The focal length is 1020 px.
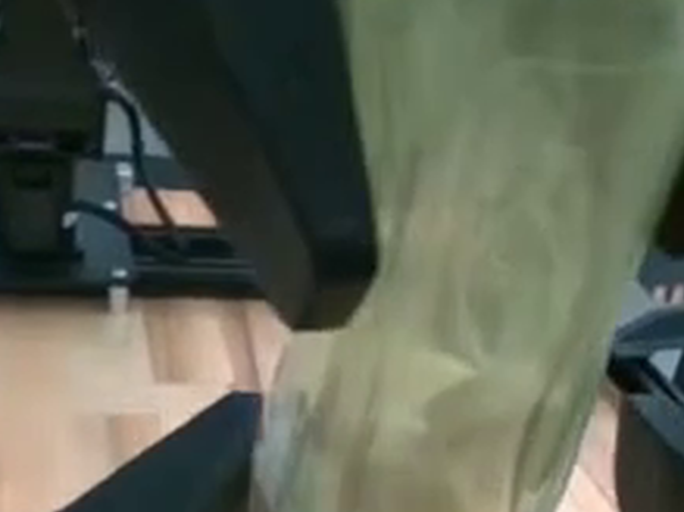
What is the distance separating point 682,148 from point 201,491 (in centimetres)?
4.5

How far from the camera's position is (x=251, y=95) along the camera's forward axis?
6.3 centimetres

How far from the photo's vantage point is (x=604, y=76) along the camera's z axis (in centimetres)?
6.1

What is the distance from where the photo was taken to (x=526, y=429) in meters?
0.079

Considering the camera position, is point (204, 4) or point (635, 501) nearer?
point (204, 4)

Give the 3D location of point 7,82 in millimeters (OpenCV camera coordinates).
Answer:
(-185, -96, 561)

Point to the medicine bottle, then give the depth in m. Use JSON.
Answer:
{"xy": [507, 160], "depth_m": 0.063}

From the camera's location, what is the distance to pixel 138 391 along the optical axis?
0.562 meters

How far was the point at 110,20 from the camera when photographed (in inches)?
3.18

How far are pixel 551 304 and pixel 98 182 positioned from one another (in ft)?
2.185

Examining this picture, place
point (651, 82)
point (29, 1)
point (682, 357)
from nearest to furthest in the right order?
1. point (651, 82)
2. point (29, 1)
3. point (682, 357)

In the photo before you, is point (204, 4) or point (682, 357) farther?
point (682, 357)

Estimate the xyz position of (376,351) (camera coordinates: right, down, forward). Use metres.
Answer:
(0.003, 0.007, 0.075)

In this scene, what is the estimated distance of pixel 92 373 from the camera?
1.874 feet

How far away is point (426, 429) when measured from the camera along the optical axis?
7.8 cm

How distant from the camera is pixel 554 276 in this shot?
6.9cm

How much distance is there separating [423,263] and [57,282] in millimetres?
582

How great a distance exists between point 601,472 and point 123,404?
266 millimetres
